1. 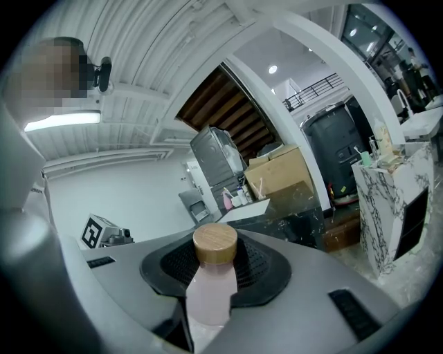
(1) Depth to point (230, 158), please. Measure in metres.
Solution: 1.43
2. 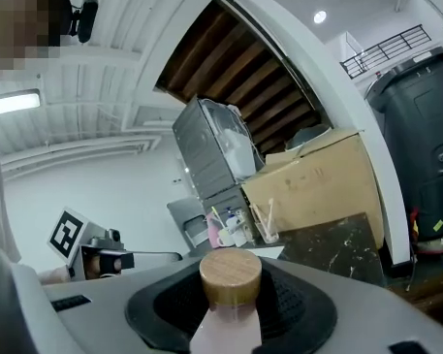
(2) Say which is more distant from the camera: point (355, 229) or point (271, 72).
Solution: point (271, 72)
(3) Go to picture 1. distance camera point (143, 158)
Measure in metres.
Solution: 2.27
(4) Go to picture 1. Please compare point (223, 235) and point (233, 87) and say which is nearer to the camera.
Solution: point (223, 235)
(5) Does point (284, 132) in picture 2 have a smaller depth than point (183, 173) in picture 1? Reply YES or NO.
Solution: YES.
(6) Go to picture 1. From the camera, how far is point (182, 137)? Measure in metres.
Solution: 2.57
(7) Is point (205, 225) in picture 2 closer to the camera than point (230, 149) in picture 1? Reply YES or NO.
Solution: NO.
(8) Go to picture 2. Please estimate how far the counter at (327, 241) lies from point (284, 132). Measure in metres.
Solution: 2.31
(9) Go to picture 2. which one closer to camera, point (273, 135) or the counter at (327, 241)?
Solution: counter at (327, 241)
